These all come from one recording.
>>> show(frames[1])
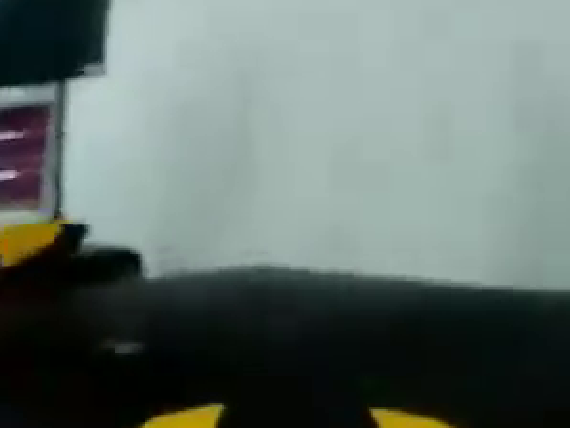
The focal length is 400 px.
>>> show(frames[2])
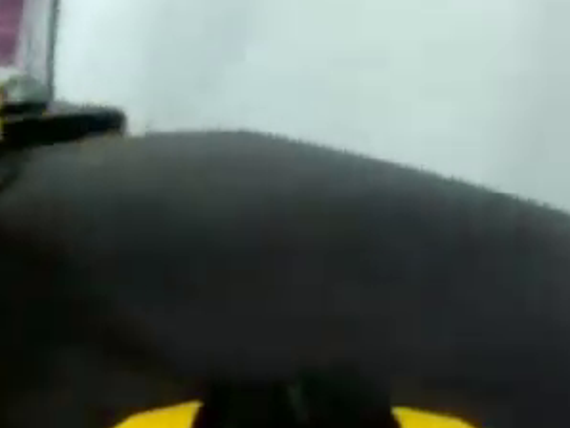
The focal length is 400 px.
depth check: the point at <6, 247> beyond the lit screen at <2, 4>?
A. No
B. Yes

A

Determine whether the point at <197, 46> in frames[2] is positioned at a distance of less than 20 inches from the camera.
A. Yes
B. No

B

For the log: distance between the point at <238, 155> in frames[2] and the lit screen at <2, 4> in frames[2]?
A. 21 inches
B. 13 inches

A

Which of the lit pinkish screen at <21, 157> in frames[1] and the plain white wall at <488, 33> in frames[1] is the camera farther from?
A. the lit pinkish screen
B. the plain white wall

A

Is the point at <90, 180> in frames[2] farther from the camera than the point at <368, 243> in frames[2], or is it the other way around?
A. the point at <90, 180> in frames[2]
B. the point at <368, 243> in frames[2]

A

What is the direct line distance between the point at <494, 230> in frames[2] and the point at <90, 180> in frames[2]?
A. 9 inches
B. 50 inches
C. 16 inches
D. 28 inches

C

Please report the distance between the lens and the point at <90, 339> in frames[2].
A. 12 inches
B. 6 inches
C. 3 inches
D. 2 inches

B

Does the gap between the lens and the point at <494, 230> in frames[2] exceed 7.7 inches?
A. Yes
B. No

A

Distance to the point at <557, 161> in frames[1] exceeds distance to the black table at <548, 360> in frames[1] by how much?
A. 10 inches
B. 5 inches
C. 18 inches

A

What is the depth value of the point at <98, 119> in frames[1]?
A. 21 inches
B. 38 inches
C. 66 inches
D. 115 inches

C

